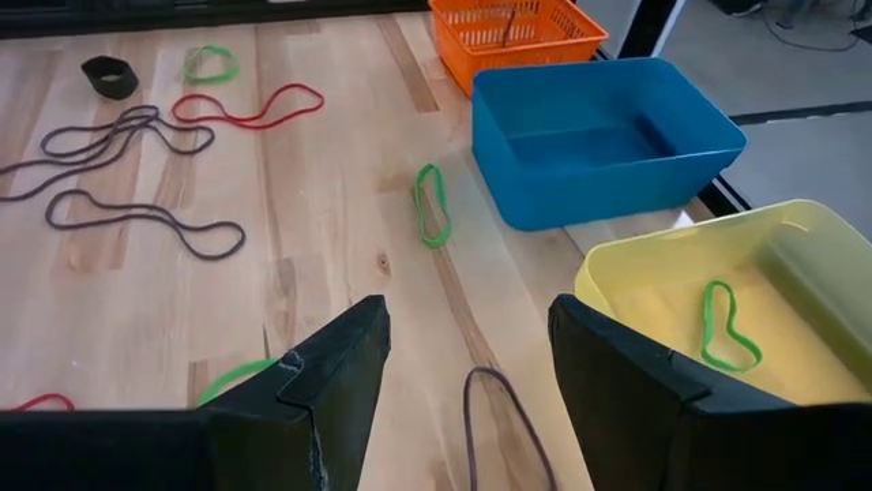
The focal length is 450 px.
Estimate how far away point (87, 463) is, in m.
0.03
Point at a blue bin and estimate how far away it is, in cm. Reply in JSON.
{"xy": [604, 141], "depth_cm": 41.4}
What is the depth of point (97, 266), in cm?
29.5
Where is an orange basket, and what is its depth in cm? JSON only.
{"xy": [495, 33], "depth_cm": 49.6}
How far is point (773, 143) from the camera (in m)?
1.83
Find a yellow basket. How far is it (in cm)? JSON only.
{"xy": [785, 251], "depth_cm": 30.7}
